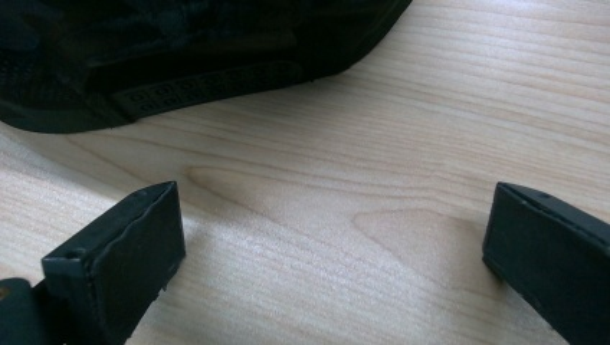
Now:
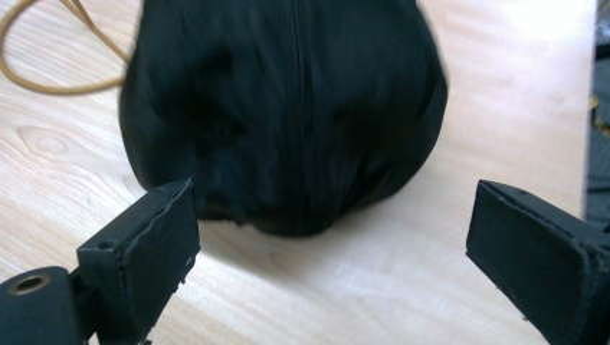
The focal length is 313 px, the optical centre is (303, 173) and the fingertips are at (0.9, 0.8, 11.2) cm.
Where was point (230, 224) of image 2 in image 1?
[111, 131]
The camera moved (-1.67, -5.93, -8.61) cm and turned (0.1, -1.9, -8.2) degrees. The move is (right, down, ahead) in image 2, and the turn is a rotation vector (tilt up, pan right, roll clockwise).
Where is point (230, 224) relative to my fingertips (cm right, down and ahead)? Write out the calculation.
In image 1: (111, 131)
Lens distortion: small
Corrected for the turn = (111, 131) rotated by (-0.1, 1.9, 8.2) degrees = (133, 107)
Shift in y = 107 - 224 = -117 px
Pixels from centre = 107 - 173 = -66 px
Depth = (focal length * move down - pixels from centre * move ahead) / shift = (313 * (-5.93) - (-66) * (-8.61)) / (-117) = (-1856.09 - 568.26) / (-117) = -2424.35 / (-117) = 20.7 cm
Right of the camera = (x - centre x) * depth / focal length = (230 - 303) * 20.7 / 313 = -4.8 cm
Down from the camera = (y - centre y) * depth / focal length = (224 - 173) * 20.7 / 313 = 3.4 cm
Offset = (right, down, depth) - fingertips = (-4.8, 3.4, 20.7) - (0.9, 0.8, 11.2) = (-5.7, 2.6, 9.5) cm
Between the fingers? no
